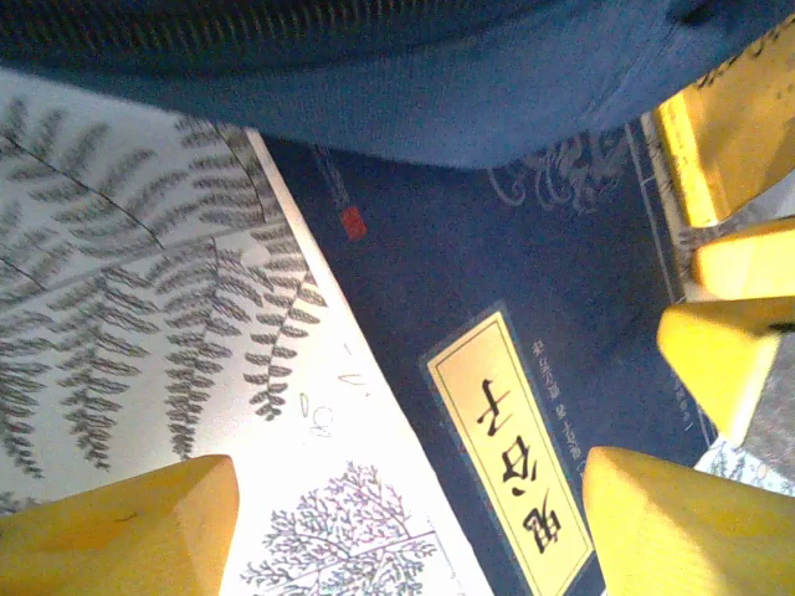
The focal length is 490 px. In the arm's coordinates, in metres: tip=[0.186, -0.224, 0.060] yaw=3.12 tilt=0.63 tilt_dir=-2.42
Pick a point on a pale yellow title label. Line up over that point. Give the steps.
Pale yellow title label: at (518, 376)
Where the gripper would land: (332, 418)
Offset right in the picture ~ 0.053 m
Offset up in the picture ~ 0.008 m
Picture right, in the arm's axes = (cos(yaw), sin(yaw)) = (cos(3.12), sin(3.12)) = (-1.000, 0.022)
Picture up, in the arm's axes = (-sin(yaw), cos(yaw)) = (-0.022, -1.000)
Move = offset right * picture right + offset up * picture up = 0.053 * (-1.000, 0.022) + 0.008 * (-0.022, -1.000) = (-0.053, -0.007) m
New position = tip + move = (0.186, -0.224) + (-0.053, -0.007) = (0.133, -0.231) m
Length of the move = sqrt((-0.053)**2 + (-0.007)**2) = 0.053 m
Already lined up (within 0.02 m)? 0.053 >= 0.02, so no
